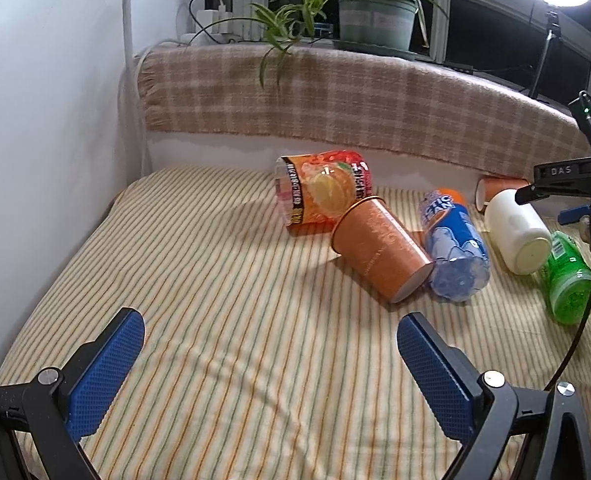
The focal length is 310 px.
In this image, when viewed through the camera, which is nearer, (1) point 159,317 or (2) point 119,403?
(2) point 119,403

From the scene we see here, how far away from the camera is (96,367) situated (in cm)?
6.5

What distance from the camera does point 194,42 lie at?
1.537 ft

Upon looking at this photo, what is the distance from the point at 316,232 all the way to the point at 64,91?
365 millimetres

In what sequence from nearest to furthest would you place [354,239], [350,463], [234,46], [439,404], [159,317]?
1. [439,404]
2. [350,463]
3. [159,317]
4. [354,239]
5. [234,46]

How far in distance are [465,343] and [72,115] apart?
51.0 cm

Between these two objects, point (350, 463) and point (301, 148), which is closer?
point (350, 463)

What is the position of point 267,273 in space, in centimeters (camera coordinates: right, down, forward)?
(-2.7, 3.2, 29.1)

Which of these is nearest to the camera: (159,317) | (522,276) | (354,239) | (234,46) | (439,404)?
(439,404)

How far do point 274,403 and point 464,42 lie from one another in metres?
1.29

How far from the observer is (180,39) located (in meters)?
0.48

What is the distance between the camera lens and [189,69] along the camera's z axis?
37.0cm

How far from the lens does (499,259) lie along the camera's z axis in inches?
13.05

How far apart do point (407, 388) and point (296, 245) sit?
0.18m

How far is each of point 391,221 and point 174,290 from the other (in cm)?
20.4

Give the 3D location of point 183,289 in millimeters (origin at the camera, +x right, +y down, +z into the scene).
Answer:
(-102, 46, 263)

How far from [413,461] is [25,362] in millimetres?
313

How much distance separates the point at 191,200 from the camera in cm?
38.4

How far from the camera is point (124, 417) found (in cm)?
16.0

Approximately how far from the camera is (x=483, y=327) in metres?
0.25

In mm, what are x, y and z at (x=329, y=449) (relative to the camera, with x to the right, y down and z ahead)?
(25, 136, 164)

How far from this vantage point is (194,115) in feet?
1.34

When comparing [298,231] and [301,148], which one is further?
[301,148]
